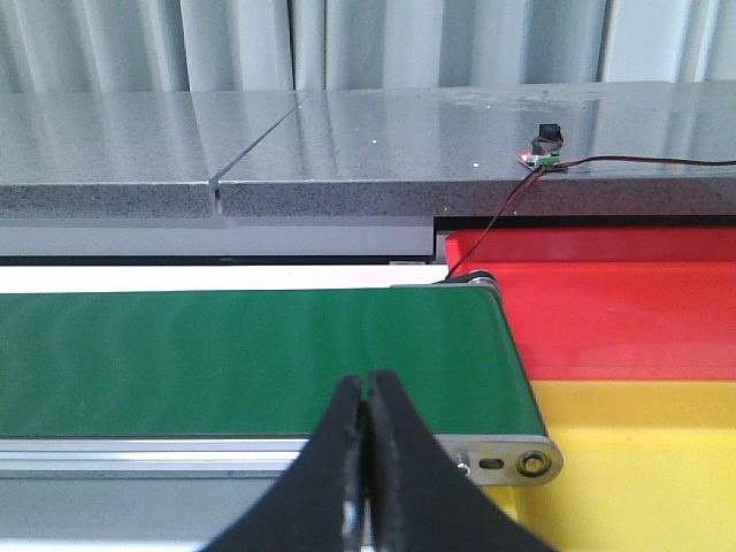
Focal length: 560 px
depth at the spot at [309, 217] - 22.8 in
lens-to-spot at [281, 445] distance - 11.0 in
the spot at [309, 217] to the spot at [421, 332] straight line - 10.2 in
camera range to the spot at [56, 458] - 11.2 in
